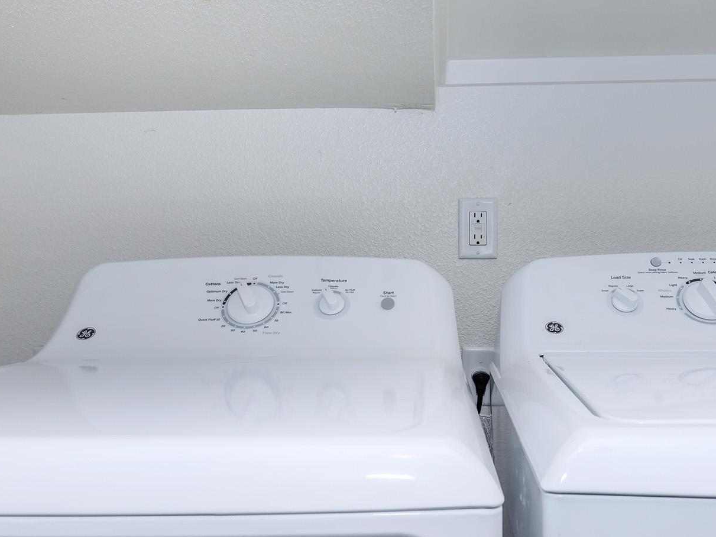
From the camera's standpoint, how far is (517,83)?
1.31m

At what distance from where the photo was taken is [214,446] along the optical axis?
20.2 inches

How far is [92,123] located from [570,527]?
4.03ft

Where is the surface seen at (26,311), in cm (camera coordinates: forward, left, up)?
(143, 64, -9)

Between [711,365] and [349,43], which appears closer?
[711,365]

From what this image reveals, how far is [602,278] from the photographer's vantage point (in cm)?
103

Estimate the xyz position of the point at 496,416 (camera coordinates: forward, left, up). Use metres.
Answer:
(1.11, -0.23, -0.25)

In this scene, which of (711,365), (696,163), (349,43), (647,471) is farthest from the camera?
(696,163)

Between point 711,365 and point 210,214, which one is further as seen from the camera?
point 210,214

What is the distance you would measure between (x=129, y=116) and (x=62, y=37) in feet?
1.32

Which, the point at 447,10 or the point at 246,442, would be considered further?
the point at 447,10

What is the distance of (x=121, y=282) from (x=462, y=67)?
0.71 m

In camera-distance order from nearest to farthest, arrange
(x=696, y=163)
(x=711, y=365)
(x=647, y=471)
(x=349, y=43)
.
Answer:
1. (x=647, y=471)
2. (x=711, y=365)
3. (x=349, y=43)
4. (x=696, y=163)

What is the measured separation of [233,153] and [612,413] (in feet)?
3.27

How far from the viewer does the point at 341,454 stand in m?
0.49

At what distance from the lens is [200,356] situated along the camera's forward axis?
1031 millimetres

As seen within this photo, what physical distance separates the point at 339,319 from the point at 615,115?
674 mm

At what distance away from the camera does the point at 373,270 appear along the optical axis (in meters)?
1.08

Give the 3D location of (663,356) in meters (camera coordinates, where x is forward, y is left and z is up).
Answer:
(0.90, -0.41, -0.12)

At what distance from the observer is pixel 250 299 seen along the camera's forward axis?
1.07 metres

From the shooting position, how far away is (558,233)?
1293 mm

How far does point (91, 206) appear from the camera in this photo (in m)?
1.41

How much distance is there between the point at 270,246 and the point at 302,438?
871mm
